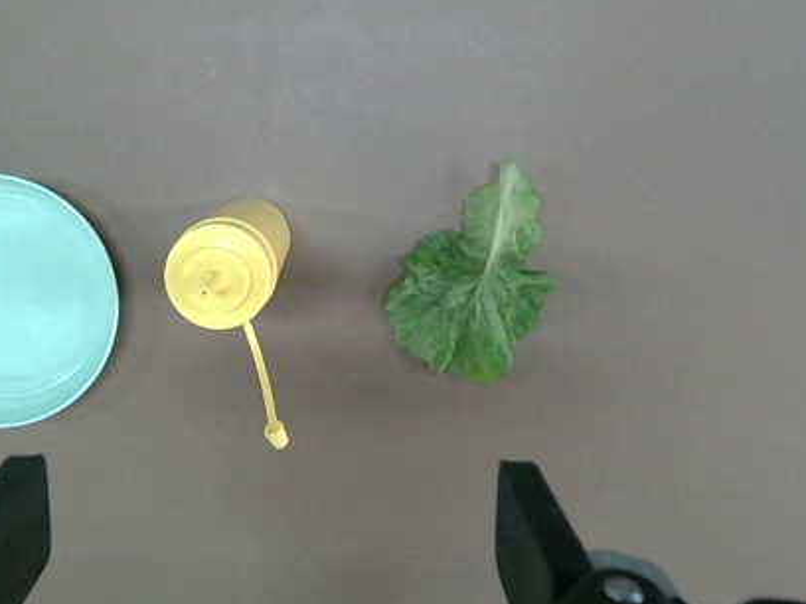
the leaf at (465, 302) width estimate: 0.137 m.
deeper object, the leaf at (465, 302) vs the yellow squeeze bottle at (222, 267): The leaf.
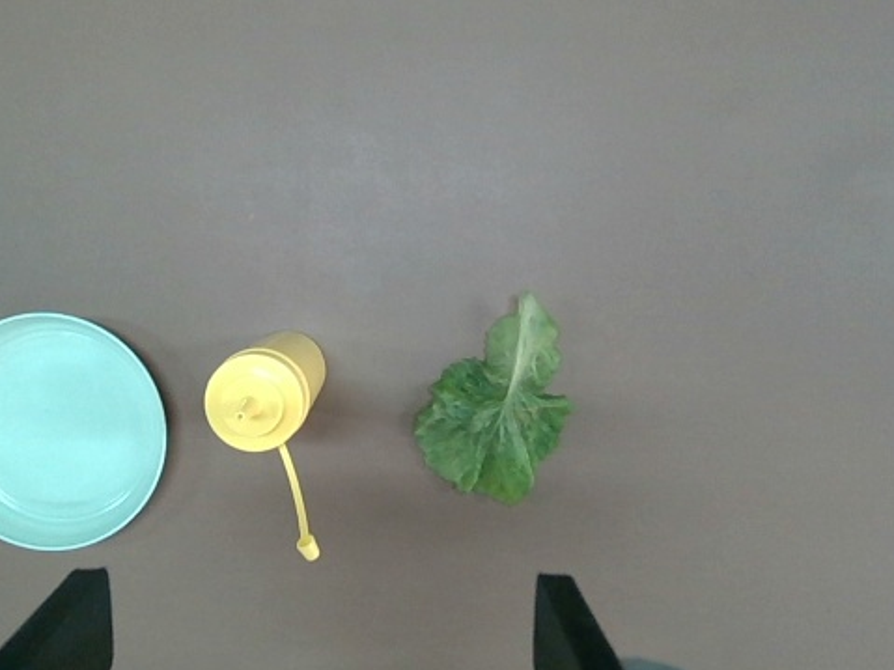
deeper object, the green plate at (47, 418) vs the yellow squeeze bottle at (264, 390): The green plate.
